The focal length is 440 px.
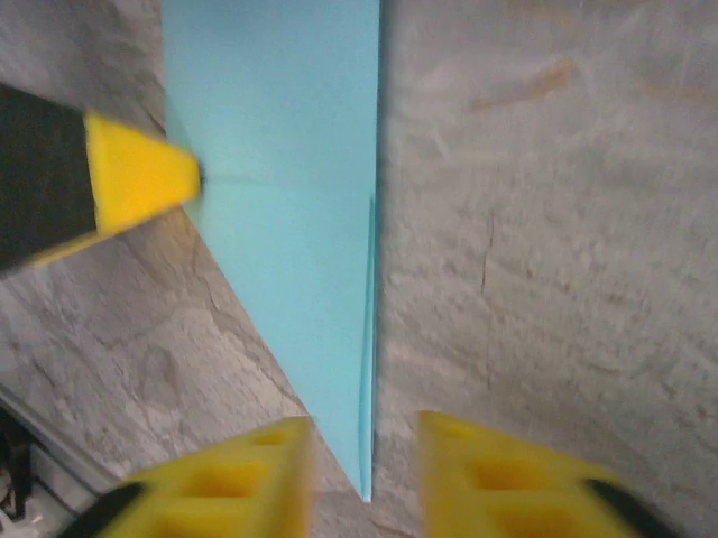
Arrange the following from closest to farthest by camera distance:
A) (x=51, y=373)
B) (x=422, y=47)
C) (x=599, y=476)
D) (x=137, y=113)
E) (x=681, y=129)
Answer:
(x=599, y=476)
(x=681, y=129)
(x=422, y=47)
(x=137, y=113)
(x=51, y=373)

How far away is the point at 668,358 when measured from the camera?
0.302 ft

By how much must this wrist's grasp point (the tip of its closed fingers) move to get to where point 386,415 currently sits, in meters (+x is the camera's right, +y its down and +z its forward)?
(0.007, 0.009, 0.040)

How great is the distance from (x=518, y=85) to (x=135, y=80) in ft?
0.503

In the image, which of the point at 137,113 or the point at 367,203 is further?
the point at 137,113

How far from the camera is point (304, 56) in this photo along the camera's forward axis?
13.1 centimetres

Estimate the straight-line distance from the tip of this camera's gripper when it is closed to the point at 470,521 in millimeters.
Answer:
41

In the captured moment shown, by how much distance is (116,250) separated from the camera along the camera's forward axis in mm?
201

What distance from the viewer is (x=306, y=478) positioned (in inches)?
3.37

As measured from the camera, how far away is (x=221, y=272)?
164mm

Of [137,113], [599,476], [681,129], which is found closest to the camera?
[599,476]

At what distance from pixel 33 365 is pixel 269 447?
0.885 feet

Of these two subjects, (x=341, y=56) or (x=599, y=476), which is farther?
(x=341, y=56)

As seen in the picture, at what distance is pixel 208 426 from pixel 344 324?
0.088m

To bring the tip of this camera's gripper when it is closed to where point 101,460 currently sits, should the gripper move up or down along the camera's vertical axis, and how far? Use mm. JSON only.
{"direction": "down", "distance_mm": 69}

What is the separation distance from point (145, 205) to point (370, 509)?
12.2cm

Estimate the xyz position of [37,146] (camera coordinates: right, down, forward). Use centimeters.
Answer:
(-9.1, -3.5, 12.3)

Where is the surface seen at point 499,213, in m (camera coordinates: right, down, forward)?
(0.034, -0.014, 0.107)

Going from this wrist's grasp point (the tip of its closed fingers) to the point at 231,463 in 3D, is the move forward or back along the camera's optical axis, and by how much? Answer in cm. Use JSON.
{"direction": "back", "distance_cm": 2.2}

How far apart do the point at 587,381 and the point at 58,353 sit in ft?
0.881

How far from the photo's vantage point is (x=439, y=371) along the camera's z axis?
0.398ft

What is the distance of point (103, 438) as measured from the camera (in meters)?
0.232

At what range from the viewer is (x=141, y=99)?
17.6 centimetres

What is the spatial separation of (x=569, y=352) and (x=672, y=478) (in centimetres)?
3.3

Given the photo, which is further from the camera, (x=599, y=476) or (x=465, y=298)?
(x=465, y=298)

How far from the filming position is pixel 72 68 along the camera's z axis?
20.1 centimetres

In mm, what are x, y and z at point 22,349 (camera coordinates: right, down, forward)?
(-213, 50, 273)
